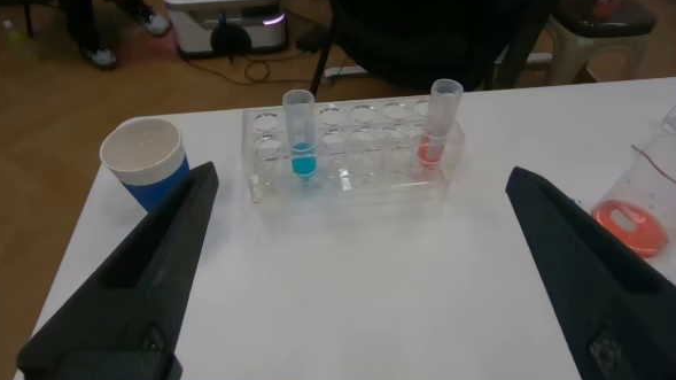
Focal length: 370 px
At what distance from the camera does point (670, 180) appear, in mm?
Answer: 318 millimetres
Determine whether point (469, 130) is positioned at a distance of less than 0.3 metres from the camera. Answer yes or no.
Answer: no
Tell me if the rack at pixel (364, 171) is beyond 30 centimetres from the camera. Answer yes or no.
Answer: yes
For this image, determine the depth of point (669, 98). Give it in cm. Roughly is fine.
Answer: 56 centimetres
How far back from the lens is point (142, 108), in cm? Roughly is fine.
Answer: 166 centimetres
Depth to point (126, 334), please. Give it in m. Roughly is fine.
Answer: 0.07 metres
